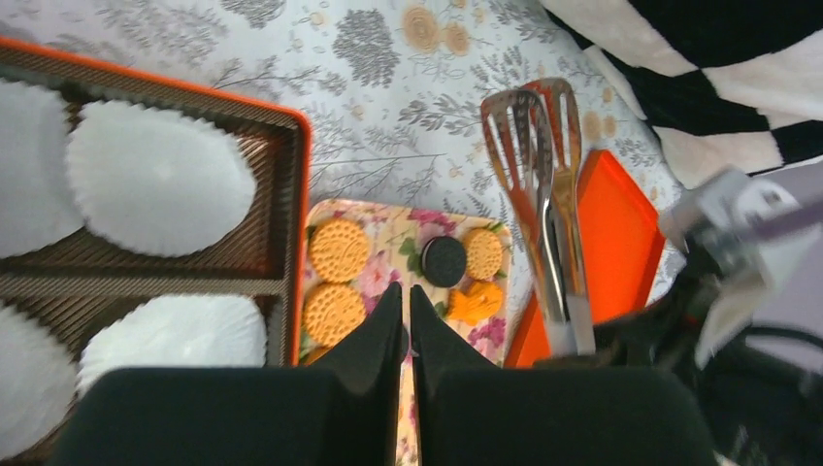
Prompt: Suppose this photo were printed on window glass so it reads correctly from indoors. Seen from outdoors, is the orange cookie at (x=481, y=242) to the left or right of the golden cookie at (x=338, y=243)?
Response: left

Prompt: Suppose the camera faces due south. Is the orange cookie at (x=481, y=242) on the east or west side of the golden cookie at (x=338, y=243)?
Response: west

